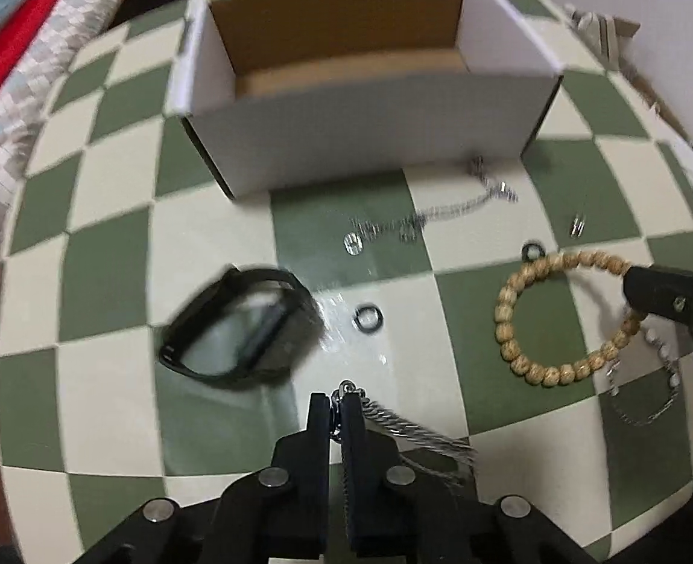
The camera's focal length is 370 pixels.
The picture puts the surface at (563, 48) at a depth of 10 inches.
A string stretched from the surface at (49, 159) to the surface at (269, 43) would measure 8 inches.
Measured from the camera, the surface at (157, 293) is 7 inches away.
Of the two, the surface at (76, 272) and the surface at (270, 509), the farther is the surface at (76, 272).
From the surface at (157, 293) to the surface at (270, 509) it is 6 inches.
The surface at (49, 159) sits 9 inches from the camera.
Between the surface at (563, 48) and the surface at (318, 72), the distance is 9 inches.
Along the camera's viewing axis, the surface at (318, 72) is 9 inches out.
